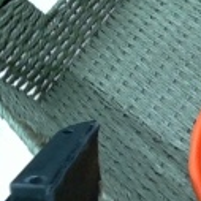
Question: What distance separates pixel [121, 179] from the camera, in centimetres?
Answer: ~31.7cm

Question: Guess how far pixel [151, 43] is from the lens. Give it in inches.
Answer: ~14.7in

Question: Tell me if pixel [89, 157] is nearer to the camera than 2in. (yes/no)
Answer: no

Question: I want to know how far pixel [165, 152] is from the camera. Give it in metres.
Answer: ~0.302m

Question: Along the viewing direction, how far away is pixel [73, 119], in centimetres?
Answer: ~39.0cm

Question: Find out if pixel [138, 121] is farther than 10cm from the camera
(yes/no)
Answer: yes

